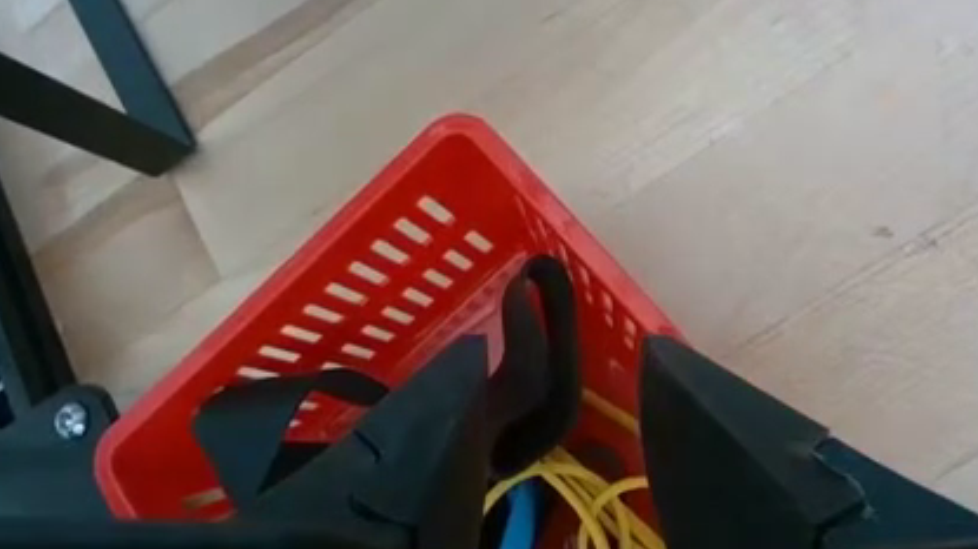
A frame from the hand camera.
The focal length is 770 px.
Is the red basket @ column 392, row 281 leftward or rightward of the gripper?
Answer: left
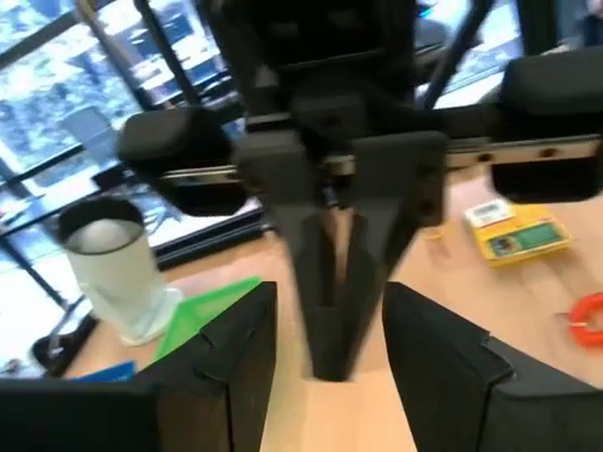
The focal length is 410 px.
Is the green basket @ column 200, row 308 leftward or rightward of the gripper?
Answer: left
